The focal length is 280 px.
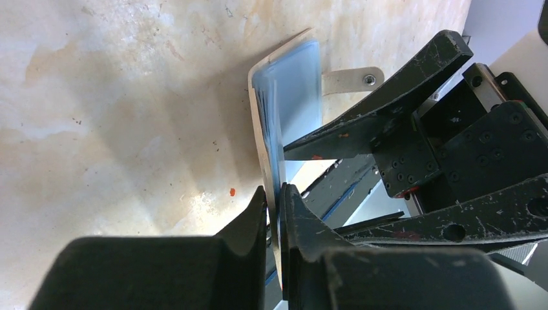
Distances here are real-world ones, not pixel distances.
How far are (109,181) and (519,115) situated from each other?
0.636 ft

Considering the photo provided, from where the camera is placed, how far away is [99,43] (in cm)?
11.2

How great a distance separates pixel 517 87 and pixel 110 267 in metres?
0.18

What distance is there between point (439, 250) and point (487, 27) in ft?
2.47

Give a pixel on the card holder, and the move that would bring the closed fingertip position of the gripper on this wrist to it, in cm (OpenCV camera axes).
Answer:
(291, 84), offset (0.9, -7.0, 5.4)

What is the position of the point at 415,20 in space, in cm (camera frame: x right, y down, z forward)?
(17.5, -17.2, 35.4)

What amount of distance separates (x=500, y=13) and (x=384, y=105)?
60.9cm

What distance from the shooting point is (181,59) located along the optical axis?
140 millimetres

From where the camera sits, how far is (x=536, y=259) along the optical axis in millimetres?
896

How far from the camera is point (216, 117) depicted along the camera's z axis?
0.17 m

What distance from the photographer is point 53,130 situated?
11.0 cm

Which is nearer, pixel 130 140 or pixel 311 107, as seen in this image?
pixel 130 140

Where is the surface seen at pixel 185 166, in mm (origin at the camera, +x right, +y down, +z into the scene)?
(-55, 7, 165)

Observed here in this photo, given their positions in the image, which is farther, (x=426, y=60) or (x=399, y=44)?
(x=399, y=44)

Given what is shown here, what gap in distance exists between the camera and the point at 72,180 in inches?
4.78

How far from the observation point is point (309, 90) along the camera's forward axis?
22.6 centimetres

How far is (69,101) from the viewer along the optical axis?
111 mm

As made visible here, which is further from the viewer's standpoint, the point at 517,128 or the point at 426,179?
the point at 426,179
